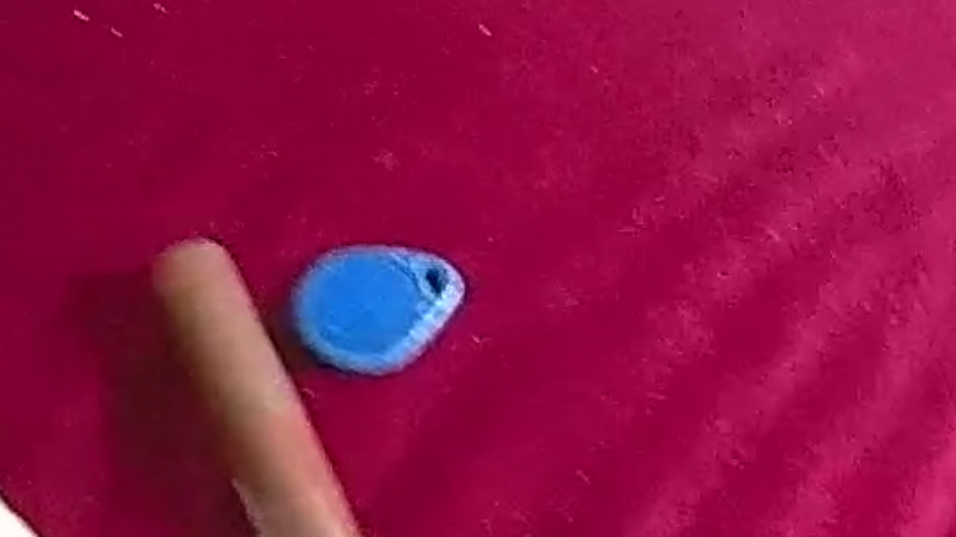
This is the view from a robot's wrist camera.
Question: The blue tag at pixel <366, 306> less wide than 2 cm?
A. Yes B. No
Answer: B

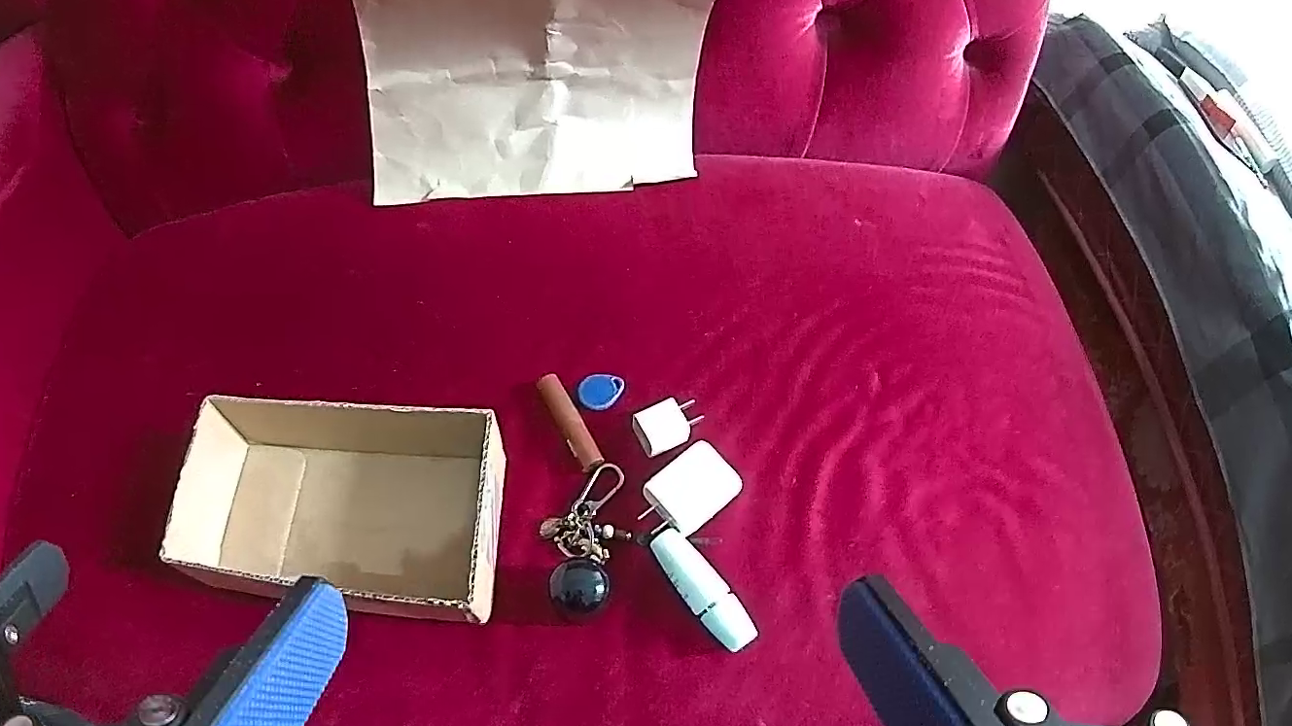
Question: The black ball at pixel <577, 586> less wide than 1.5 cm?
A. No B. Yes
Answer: A

